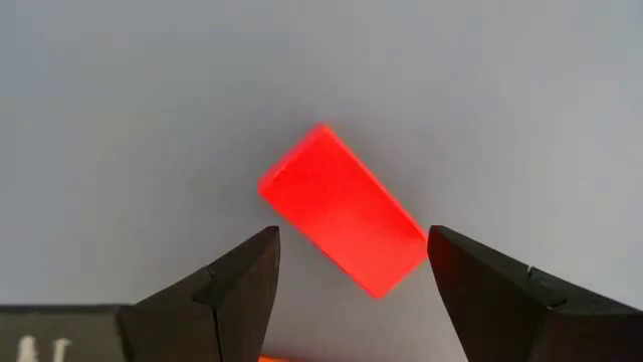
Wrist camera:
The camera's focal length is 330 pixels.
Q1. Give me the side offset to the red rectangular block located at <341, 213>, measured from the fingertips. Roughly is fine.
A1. Left: 4 mm.

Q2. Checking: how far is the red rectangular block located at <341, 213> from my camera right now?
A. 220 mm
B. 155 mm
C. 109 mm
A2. C

